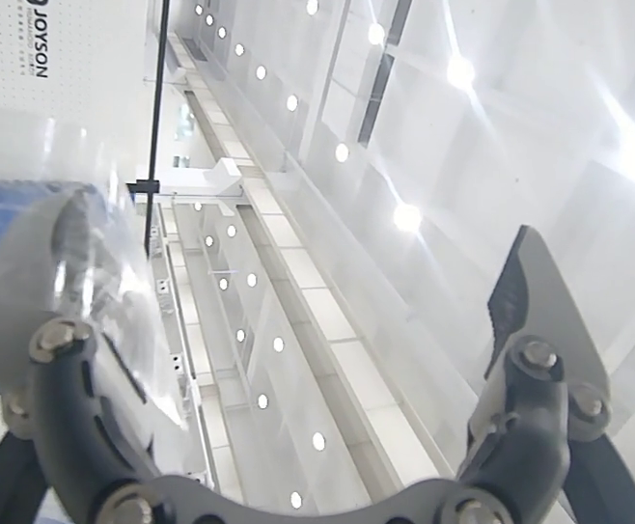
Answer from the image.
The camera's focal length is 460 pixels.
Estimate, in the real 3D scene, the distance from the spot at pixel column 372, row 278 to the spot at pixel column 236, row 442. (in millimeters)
3689 mm.

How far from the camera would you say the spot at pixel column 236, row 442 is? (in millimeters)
8185 mm.

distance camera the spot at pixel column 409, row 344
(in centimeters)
703.4 cm.

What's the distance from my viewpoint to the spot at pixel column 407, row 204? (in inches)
281.6 in.

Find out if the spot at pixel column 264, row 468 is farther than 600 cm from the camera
Yep.

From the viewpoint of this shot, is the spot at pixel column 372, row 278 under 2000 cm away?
Yep.

